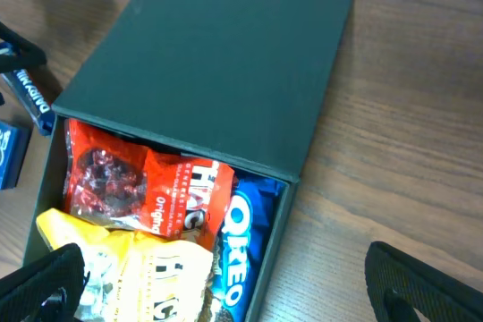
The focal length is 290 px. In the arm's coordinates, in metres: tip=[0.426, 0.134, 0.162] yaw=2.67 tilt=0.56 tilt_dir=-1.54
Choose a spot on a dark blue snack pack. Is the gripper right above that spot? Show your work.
Dark blue snack pack: pixel (4, 151)
Where the gripper would land: (272, 213)
Gap right in the picture ≈ -0.307 m
Gap up in the picture ≈ 0.056 m
Picture right, in the arm's axes = (cos(yaw), sin(yaw)) = (cos(2.67), sin(2.67)) = (-0.891, 0.454)
Picture up, in the arm's axes = (-sin(yaw), cos(yaw)) = (-0.454, -0.891)
Move = gap right × picture right + gap up × picture up = -0.307 × (-0.891, 0.454) + 0.056 × (-0.454, -0.891) = (0.248, -0.189) m
Goal = tip + move = (0.426, 0.134) + (0.248, -0.189) = (0.674, -0.055) m
Length of the move = √(0.248² + (-0.189)²) = 0.312 m
Lined up (within 0.02 m)? 0.312 ≥ 0.02, so no
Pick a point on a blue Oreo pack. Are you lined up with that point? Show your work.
Blue Oreo pack: pixel (245, 229)
Where the gripper would land: (272, 213)
Gap right in the picture ≈ -0.020 m
Gap up in the picture ≈ -0.011 m
Picture right, in the arm's axes = (cos(yaw), sin(yaw)) = (cos(2.67), sin(2.67)) = (-0.891, 0.454)
Picture up, in the arm's axes = (-sin(yaw), cos(yaw)) = (-0.454, -0.891)
Move = gap right × picture right + gap up × picture up = -0.020 × (-0.891, 0.454) + (-0.011) × (-0.454, -0.891) = (0.023, 0.001) m
Goal = tip + move = (0.426, 0.134) + (0.023, 0.001) = (0.449, 0.135) m
Length of the move = √(0.023² + 0.001²) = 0.023 m
Lined up (within 0.02 m)? 0.023 ≥ 0.02, so no
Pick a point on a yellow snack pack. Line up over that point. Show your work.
Yellow snack pack: pixel (148, 271)
Where the gripper would land: (272, 213)
Gap right in the picture ≈ -0.087 m
Gap up in the picture ≈ -0.042 m
Picture right, in the arm's axes = (cos(yaw), sin(yaw)) = (cos(2.67), sin(2.67)) = (-0.891, 0.454)
Picture up, in the arm's axes = (-sin(yaw), cos(yaw)) = (-0.454, -0.891)
Move = gap right × picture right + gap up × picture up = -0.087 × (-0.891, 0.454) + (-0.042) × (-0.454, -0.891) = (0.097, -0.002) m
Goal = tip + move = (0.426, 0.134) + (0.097, -0.002) = (0.523, 0.132) m
Length of the move = √(0.097² + (-0.002)²) = 0.097 m
Already lined up (within 0.02 m)? 0.097 ≥ 0.02, so no
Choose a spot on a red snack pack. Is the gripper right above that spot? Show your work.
Red snack pack: pixel (142, 189)
Where the gripper would land: (272, 213)
Gap right in the picture ≈ -0.103 m
Gap up in the picture ≈ 0.018 m
Picture right, in the arm's axes = (cos(yaw), sin(yaw)) = (cos(2.67), sin(2.67)) = (-0.891, 0.454)
Picture up, in the arm's axes = (-sin(yaw), cos(yaw)) = (-0.454, -0.891)
Move = gap right × picture right + gap up × picture up = -0.103 × (-0.891, 0.454) + 0.018 × (-0.454, -0.891) = (0.084, -0.063) m
Goal = tip + move = (0.426, 0.134) + (0.084, -0.063) = (0.510, 0.071) m
Length of the move = √(0.084² + (-0.063)²) = 0.105 m
Lined up (within 0.02 m)? 0.105 ≥ 0.02, so no
